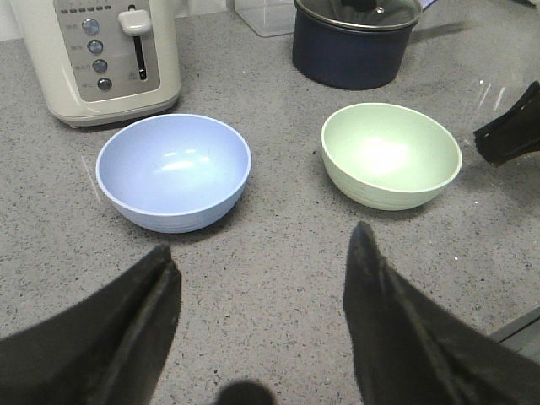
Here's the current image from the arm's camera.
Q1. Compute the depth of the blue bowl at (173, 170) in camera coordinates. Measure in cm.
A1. The blue bowl at (173, 170) sits about 41.9 cm away.

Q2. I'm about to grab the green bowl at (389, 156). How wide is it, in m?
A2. Probably around 0.132 m.

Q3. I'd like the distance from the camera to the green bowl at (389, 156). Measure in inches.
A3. That's 18.1 in.

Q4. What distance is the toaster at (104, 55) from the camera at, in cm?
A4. It's about 41.1 cm away.

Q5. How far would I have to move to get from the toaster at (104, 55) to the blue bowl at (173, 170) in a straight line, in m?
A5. ~0.131 m

